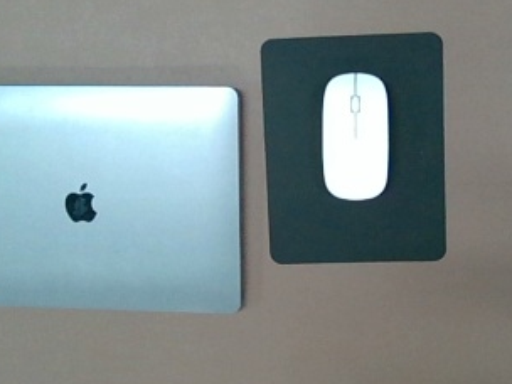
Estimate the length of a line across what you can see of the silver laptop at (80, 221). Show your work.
Physical size ≈ 21.0 cm
Opposite edges: (80, 86), (80, 307)
Size in pixels = 307 − 86 = 221 px
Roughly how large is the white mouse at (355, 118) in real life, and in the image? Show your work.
Physical size ≈ 11.3 cm
Opposite edges: (355, 73), (355, 199)
Size in pixels = 199 − 73 = 126 px
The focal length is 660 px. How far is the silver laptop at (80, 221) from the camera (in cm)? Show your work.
Distance from the camera = focal length × physical size ÷ size in pixels = 660 × 21.0 ÷ 221 = 62.7 cm
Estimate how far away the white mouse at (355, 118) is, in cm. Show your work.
Distance from the camera = focal length × physical size ÷ size in pixels = 660 × 11.3 ÷ 126 = 59.2 cm
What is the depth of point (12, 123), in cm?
60.7
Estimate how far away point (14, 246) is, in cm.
62.3
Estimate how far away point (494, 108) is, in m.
0.591
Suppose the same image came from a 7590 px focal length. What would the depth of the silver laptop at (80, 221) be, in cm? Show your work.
Distance from the camera = focal length × physical size ÷ size in pixels = 7590 × 21.0 ÷ 221 = 721.2 cm
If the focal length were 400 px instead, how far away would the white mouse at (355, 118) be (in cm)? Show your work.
Distance from the camera = focal length × physical size ÷ size in pixels = 400 × 11.3 ÷ 126 = 35.9 cm
